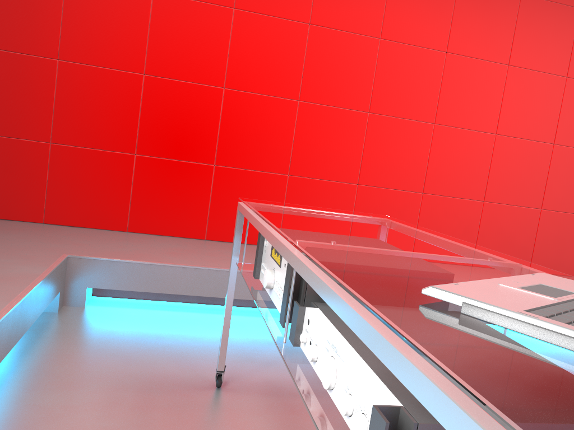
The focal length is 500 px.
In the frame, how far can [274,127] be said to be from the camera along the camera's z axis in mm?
3300

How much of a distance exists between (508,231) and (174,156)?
2527mm

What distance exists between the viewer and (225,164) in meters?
3.27

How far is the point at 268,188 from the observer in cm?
335

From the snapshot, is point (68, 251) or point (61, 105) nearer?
point (68, 251)

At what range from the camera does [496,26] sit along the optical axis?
3.53 meters

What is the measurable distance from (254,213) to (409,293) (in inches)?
32.9

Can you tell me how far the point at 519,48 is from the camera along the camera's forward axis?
359 cm

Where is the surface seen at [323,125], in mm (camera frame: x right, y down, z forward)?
(249, -606, 3369)

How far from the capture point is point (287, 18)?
322cm

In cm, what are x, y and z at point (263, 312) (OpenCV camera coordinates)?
(-6, 23, 115)

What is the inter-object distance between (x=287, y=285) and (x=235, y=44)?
2.51 metres

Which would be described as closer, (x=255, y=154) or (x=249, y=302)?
(x=249, y=302)

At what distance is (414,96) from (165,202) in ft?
6.10

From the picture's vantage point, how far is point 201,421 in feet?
5.07

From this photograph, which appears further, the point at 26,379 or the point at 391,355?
the point at 26,379

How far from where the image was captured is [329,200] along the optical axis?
3445mm

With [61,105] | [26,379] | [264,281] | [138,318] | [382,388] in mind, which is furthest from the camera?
[61,105]

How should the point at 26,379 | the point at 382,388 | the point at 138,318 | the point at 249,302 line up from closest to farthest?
the point at 382,388 < the point at 26,379 < the point at 138,318 < the point at 249,302

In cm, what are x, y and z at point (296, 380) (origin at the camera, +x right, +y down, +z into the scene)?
(2, 27, 81)

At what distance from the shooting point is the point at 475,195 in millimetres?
3675

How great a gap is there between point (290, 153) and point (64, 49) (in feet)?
4.97

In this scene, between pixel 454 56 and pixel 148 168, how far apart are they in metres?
2.24
